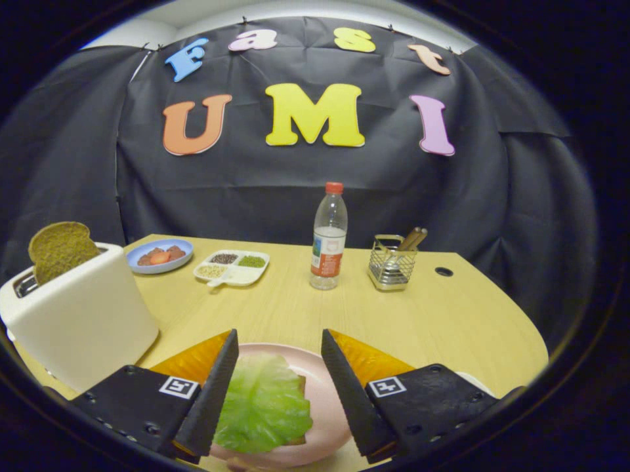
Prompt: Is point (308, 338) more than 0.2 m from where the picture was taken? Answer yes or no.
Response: Yes.

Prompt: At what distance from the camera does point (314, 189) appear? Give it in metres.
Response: Depth: 0.708 m.

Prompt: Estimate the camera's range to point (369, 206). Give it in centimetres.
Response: 72.6 cm from the camera.

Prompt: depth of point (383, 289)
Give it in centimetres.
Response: It's 40.9 cm away.

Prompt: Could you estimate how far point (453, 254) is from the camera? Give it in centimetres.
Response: 63.1 cm or so.

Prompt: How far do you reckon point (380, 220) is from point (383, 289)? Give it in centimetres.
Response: Just about 39.4 cm.

